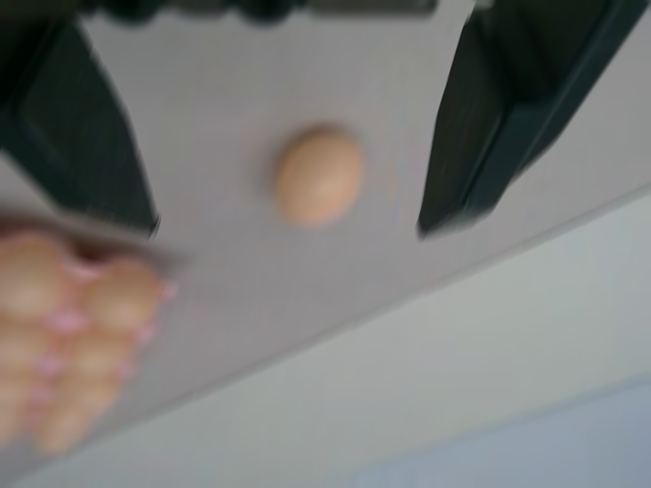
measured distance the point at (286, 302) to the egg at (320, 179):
12.7 centimetres
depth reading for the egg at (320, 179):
17.9 centimetres
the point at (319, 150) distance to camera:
18.3 centimetres
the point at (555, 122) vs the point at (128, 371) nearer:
the point at (555, 122)
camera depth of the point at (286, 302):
28.2 centimetres
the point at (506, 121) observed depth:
6.0 centimetres
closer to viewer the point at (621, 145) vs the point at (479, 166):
the point at (479, 166)
